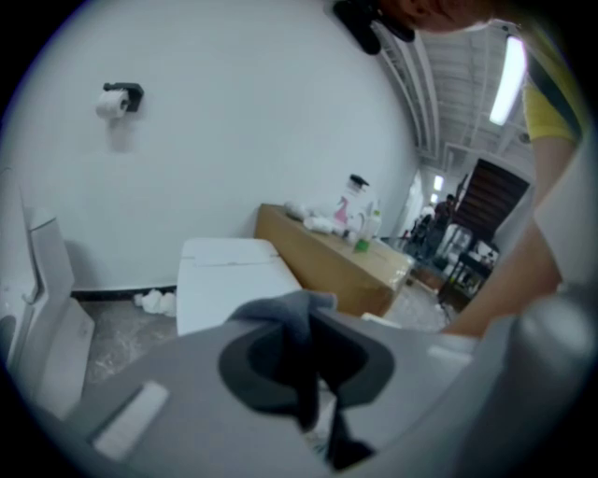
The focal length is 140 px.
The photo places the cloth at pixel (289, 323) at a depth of 0.08 m.
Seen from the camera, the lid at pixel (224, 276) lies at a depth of 0.41 m.
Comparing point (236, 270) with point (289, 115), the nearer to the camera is point (236, 270).
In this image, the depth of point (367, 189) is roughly 1.54 m.
